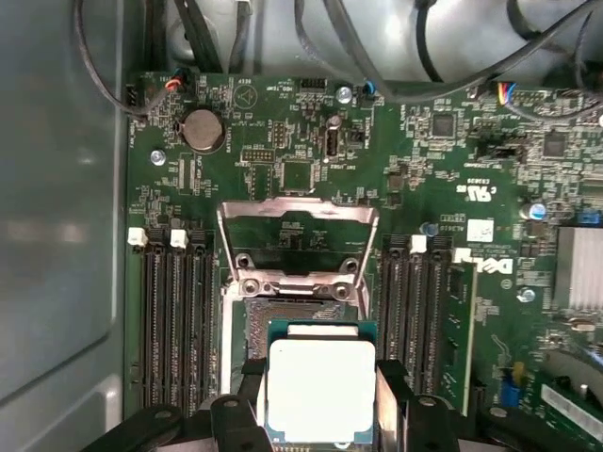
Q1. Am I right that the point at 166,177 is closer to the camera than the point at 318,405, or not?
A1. No

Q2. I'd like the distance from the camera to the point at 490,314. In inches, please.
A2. Estimated at 7.8 inches.

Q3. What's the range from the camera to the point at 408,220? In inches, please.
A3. Around 7.7 inches.

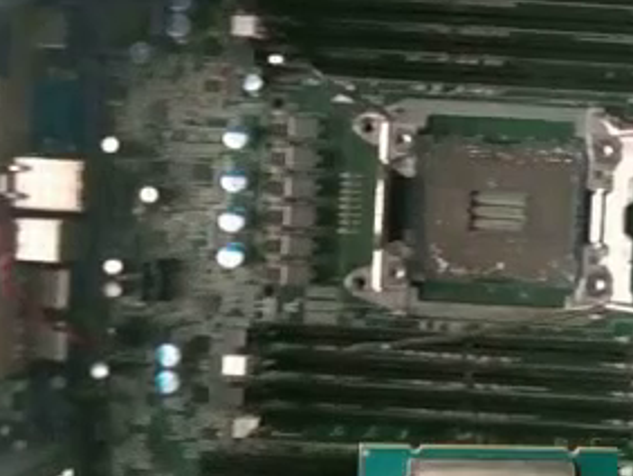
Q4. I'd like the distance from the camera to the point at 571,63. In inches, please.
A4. Estimated at 11.9 inches.

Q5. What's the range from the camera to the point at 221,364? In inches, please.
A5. Around 12.8 inches.

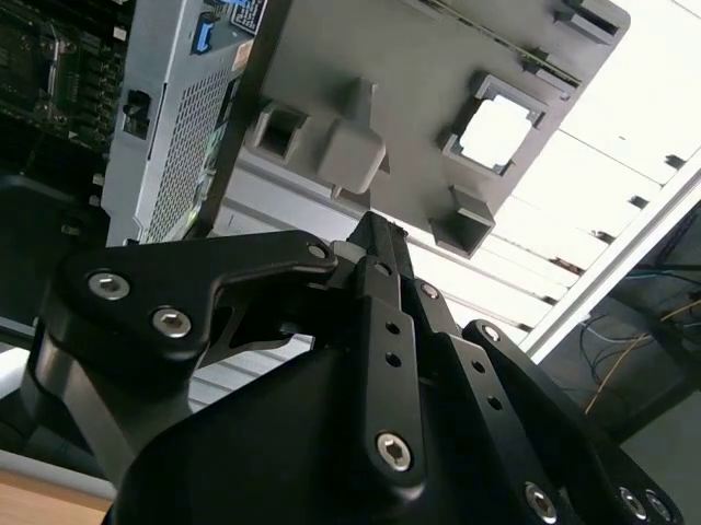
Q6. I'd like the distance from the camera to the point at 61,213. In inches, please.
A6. Estimated at 13.7 inches.

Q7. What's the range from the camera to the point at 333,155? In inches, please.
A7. Around 8.3 inches.

